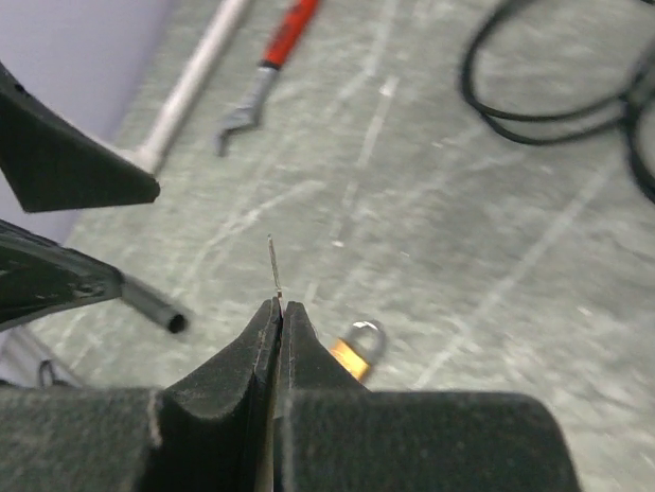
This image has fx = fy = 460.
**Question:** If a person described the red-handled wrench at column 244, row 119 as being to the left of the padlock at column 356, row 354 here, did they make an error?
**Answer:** no

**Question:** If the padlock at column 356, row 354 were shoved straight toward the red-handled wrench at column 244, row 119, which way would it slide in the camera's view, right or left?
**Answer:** left

